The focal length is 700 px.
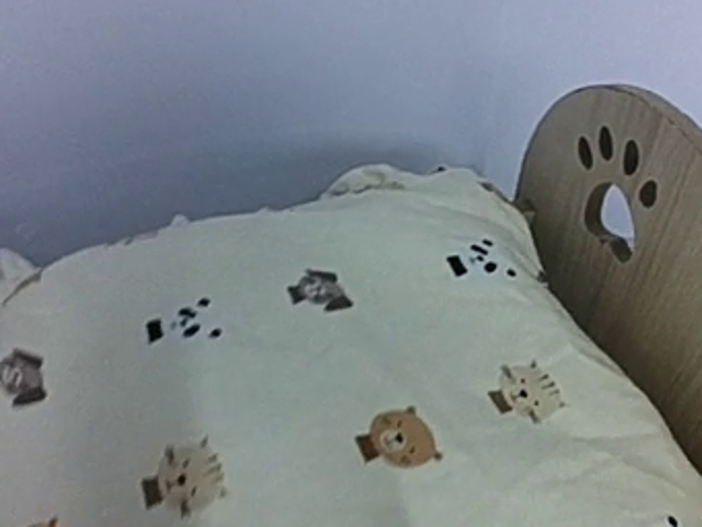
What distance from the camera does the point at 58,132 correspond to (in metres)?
0.49

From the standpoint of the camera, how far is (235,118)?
501mm

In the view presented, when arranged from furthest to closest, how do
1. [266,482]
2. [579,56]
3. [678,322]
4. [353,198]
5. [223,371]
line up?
[579,56]
[353,198]
[678,322]
[223,371]
[266,482]

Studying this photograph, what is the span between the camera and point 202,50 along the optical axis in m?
0.46

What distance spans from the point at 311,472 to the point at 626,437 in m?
0.14

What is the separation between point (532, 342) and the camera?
1.023 feet

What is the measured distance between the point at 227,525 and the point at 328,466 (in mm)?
43

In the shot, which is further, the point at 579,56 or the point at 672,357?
the point at 579,56

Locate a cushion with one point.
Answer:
(235, 420)

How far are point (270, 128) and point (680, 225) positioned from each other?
0.31 metres

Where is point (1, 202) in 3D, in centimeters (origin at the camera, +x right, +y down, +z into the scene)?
(-28.5, -4.7, 52.2)

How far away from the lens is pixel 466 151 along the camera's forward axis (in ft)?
1.81

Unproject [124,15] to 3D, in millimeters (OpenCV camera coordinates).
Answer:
(-153, -163, 431)

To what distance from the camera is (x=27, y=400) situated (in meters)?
0.28

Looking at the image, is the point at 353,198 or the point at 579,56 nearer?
the point at 353,198

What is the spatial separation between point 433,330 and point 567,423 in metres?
0.07

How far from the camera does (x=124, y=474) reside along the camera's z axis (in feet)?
0.82

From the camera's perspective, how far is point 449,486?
0.806 ft
